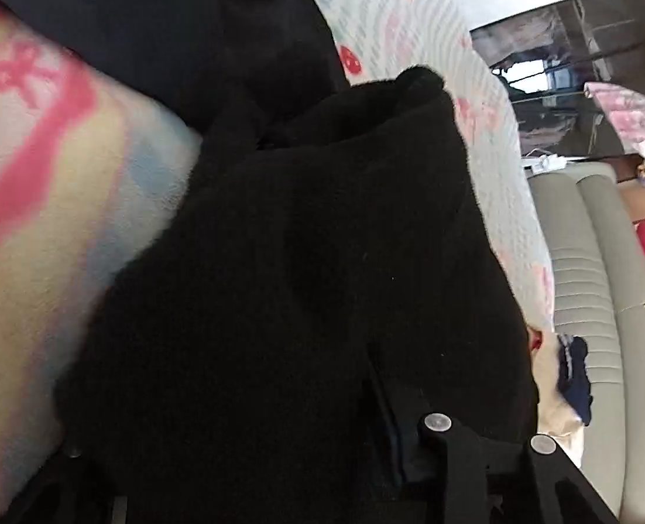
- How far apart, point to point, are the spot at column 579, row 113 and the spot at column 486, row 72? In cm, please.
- ~135.9 cm
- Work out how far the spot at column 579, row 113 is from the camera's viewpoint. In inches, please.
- ~71.2 in
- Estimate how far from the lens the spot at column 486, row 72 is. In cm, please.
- ~110.4 cm
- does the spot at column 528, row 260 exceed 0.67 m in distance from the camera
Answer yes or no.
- yes
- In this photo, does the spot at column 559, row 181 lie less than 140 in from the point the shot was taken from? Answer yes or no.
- yes
